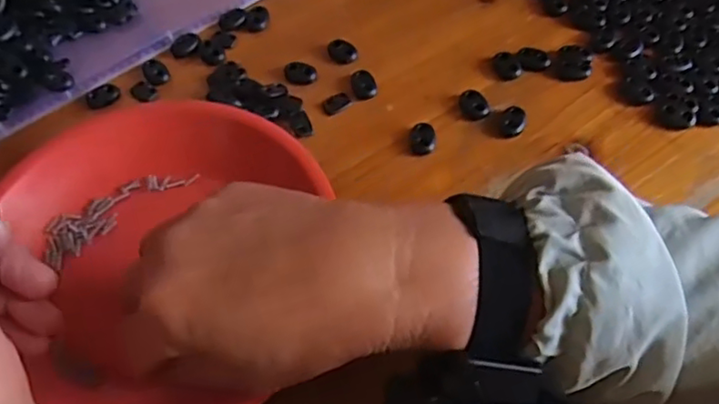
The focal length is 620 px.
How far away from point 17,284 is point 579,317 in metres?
0.22

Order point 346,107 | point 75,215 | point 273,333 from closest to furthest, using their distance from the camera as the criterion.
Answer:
point 273,333 → point 75,215 → point 346,107

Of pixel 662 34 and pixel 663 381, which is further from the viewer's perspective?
pixel 662 34

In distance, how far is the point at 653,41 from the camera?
1.337ft

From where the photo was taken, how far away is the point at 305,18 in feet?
1.43

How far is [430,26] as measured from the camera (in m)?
0.43

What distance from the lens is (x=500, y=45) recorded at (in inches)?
16.42

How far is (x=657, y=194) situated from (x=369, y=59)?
0.20 metres

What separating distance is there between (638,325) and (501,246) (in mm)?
56

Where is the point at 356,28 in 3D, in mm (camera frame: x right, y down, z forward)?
(-2, -120, 428)

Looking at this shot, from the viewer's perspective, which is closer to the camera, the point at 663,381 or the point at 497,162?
the point at 663,381

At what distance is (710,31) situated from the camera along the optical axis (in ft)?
1.35

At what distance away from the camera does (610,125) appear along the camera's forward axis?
1.240 feet

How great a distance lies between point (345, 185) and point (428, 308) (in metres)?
0.15

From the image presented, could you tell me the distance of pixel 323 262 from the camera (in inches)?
8.61

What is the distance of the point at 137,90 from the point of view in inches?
16.07

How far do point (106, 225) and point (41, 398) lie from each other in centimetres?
10.0

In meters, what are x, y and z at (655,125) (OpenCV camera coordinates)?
(0.181, -0.047, 0.377)

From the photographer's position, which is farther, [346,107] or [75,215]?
[346,107]

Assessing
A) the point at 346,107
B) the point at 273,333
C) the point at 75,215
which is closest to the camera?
the point at 273,333

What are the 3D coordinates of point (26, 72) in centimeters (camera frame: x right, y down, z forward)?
(-21.1, -8.2, 39.1)

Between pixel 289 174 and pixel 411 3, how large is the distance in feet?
0.60

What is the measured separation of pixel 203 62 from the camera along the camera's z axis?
1.377 feet
